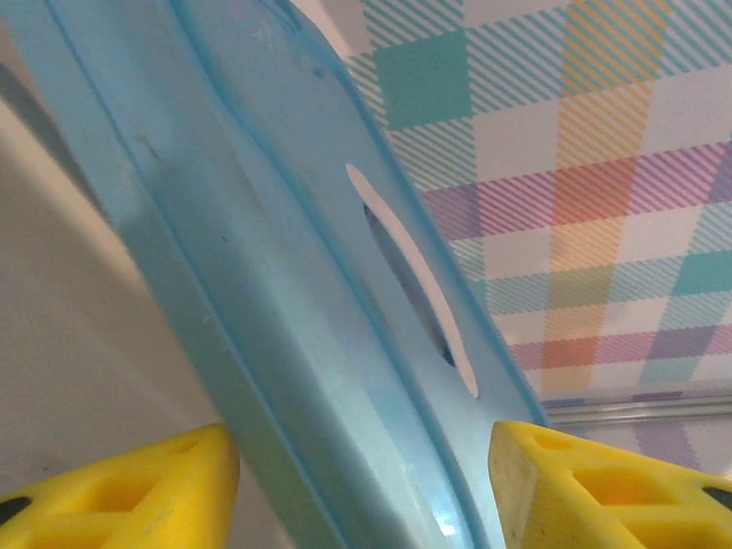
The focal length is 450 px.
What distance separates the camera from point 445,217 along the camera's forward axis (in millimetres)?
571

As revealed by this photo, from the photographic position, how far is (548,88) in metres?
0.445

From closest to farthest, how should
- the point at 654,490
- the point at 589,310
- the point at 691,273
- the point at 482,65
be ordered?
1. the point at 654,490
2. the point at 482,65
3. the point at 691,273
4. the point at 589,310

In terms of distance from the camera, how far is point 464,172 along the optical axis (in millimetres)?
521

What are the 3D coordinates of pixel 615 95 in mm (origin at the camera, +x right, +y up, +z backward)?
(257, 181, -446)

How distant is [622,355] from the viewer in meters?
0.779

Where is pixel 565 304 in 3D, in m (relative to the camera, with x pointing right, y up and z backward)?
(0.316, -0.044, -0.686)

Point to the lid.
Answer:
(286, 286)

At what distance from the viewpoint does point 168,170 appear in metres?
0.081

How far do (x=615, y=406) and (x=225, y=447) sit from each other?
1001 mm

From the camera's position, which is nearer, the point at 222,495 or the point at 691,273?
the point at 222,495

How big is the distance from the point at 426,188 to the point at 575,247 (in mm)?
228

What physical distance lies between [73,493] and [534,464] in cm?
7.0

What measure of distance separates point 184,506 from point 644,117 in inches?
21.51

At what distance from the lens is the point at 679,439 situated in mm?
851

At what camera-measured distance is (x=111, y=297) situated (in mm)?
208

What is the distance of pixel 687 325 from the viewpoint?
27.94 inches

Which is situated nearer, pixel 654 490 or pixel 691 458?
pixel 654 490
